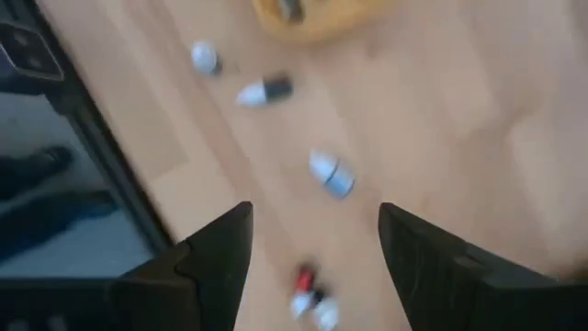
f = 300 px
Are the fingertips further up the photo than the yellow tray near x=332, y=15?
No.

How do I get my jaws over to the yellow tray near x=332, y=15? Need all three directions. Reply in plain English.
The move is 0.022 m to the right, 0.087 m up and 0.190 m forward.

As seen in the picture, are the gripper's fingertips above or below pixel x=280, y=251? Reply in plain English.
The gripper's fingertips appear above pixel x=280, y=251 in the picture.

